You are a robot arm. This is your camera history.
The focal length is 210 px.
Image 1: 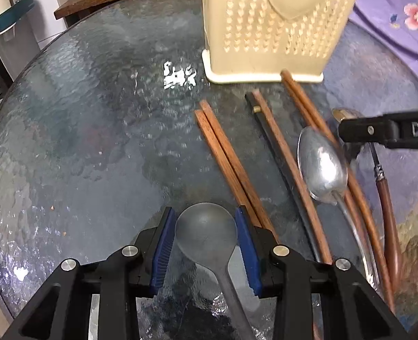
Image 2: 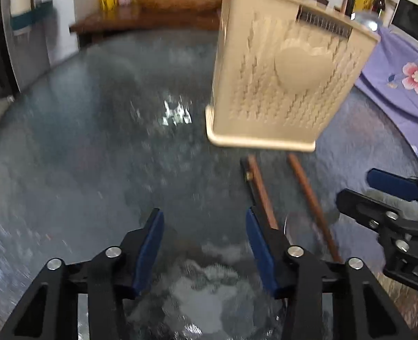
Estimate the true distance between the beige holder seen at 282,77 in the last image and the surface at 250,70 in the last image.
2.8 cm
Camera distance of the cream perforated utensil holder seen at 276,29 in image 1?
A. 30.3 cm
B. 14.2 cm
B
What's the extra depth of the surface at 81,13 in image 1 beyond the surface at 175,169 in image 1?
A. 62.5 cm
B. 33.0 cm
B
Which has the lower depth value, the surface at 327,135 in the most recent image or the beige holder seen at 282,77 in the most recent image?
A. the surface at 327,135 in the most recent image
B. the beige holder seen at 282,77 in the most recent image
B
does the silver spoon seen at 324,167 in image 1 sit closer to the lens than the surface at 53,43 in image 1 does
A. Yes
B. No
A
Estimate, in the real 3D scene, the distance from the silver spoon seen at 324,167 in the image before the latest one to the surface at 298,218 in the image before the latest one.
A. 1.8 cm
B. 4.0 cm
B
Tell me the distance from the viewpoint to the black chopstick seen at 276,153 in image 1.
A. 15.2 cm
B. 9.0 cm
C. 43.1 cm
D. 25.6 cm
A
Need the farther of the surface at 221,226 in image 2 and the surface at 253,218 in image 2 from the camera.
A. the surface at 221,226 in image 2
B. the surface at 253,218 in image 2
A
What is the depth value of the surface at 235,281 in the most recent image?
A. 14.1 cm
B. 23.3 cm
A
